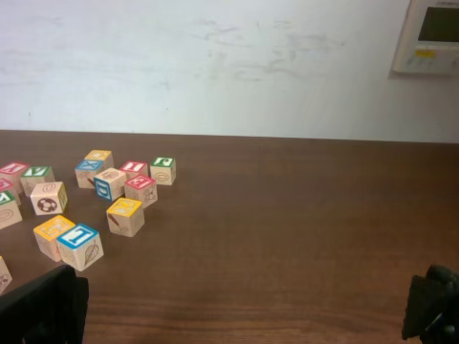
After the wrist spins the camera half a turn around its viewing axis, where would the blue-faced cube at x=79, y=247 be relative to the green-faced cube at x=163, y=167: left or right? right
Explaining to a person looking back at the camera: is the green-faced cube at x=163, y=167 on their left or right relative to the blue-faced cube at x=79, y=247? left
